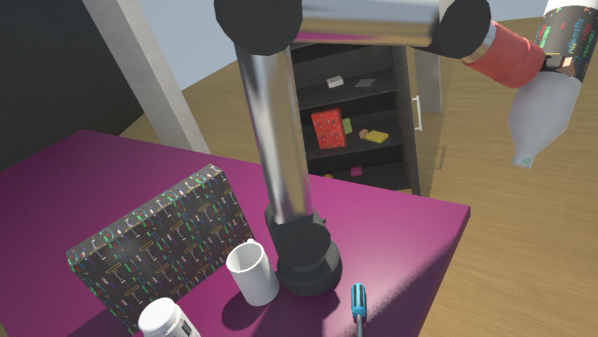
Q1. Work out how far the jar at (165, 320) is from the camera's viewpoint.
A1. Approx. 49.9 centimeters.

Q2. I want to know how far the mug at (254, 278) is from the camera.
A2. Approx. 56.4 centimeters.

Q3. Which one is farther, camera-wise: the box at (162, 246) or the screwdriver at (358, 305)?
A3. The box.

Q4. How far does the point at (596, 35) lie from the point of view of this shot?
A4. Approx. 56.0 centimeters.

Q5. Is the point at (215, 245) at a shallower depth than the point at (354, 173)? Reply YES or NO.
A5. YES.

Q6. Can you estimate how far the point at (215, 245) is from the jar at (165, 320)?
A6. Approx. 19.6 centimeters.

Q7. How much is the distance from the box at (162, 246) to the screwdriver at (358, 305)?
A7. Approx. 35.3 centimeters.

